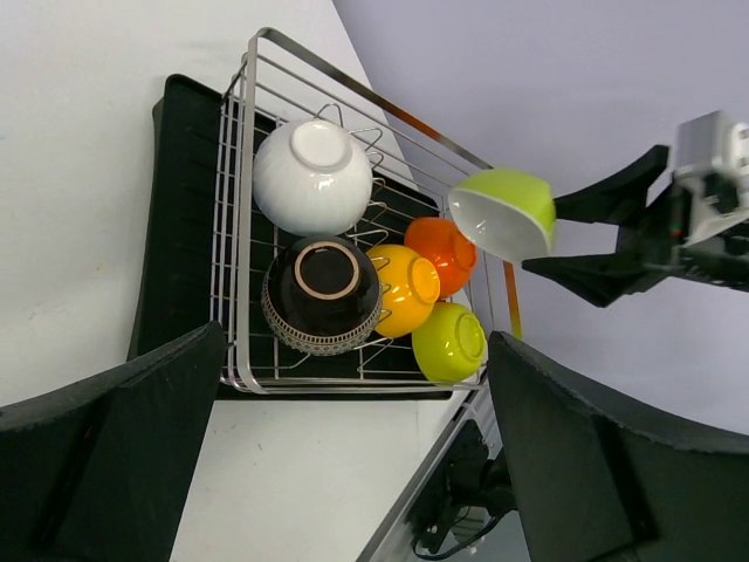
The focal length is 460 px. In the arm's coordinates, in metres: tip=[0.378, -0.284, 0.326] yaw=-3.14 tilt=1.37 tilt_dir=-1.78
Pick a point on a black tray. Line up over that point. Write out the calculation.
Black tray: at (176, 286)
Spot straight below the gripper: (79, 413)
Error right in the picture ≈ 0.039 m
Error up in the picture ≈ 0.106 m
Picture right, in the arm's axes = (cos(yaw), sin(yaw)) = (cos(-3.14), sin(-3.14)) = (-1.000, -0.002)
Picture up, in the arm's axes = (-sin(yaw), cos(yaw)) = (0.002, -1.000)
Move = error right * picture right + error up * picture up = 0.039 * (-1.000, -0.002) + 0.106 * (0.002, -1.000) = (-0.039, -0.106) m
New position = tip + move = (0.378, -0.284) + (-0.039, -0.106) = (0.339, -0.390) m
Distance to move = sqrt((-0.039)^2 + (-0.106)^2) = 0.113 m
Lined up to begin with (within 0.02 m)? 0.113 >= 0.02, so no
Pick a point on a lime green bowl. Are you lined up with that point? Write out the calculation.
Lime green bowl: at (448, 344)
Spot straight below the gripper: (79, 413)
Error right in the picture ≈ 0.341 m
Error up in the picture ≈ 0.106 m
Picture right, in the arm's axes = (cos(yaw), sin(yaw)) = (cos(-3.14), sin(-3.14)) = (-1.000, -0.002)
Picture up, in the arm's axes = (-sin(yaw), cos(yaw)) = (0.002, -1.000)
Move = error right * picture right + error up * picture up = 0.341 * (-1.000, -0.002) + 0.106 * (0.002, -1.000) = (-0.341, -0.107) m
New position = tip + move = (0.378, -0.284) + (-0.341, -0.107) = (0.037, -0.391) m
Distance to move = sqrt((-0.341)^2 + (-0.107)^2) = 0.357 m
Lined up (within 0.02 m)? 0.357 >= 0.02, so no
